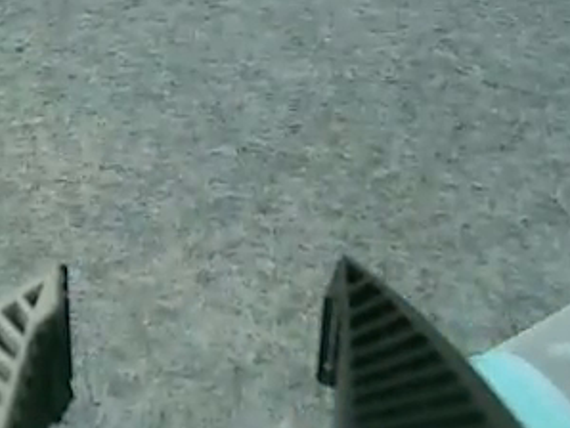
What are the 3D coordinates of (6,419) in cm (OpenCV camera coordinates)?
(-3.1, 2.3, 9.5)

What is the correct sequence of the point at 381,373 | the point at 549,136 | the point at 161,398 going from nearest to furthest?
1. the point at 381,373
2. the point at 161,398
3. the point at 549,136

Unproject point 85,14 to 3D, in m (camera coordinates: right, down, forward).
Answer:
(-0.079, -0.079, 0.332)

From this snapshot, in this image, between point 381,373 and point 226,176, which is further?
point 226,176

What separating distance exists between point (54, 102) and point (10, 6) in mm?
59

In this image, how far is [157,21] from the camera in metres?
0.33

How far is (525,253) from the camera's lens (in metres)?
0.28

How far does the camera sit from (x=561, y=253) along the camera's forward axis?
0.930 feet

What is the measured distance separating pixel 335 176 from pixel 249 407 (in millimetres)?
89

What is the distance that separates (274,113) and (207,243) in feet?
0.20

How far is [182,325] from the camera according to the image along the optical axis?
252mm

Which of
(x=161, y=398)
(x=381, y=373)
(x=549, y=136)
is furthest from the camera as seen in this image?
(x=549, y=136)

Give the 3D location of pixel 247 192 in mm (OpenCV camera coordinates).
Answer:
(-12, -7, 286)

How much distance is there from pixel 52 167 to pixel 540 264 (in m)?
0.16

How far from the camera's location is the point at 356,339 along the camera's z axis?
0.11 m

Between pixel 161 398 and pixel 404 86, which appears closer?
pixel 161 398

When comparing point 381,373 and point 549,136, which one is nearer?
point 381,373

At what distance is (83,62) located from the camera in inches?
12.40

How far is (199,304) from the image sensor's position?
25.7 centimetres

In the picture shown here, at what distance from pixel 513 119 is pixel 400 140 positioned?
0.04 meters

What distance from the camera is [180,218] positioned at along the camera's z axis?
0.903 ft

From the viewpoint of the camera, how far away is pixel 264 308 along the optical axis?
0.26m
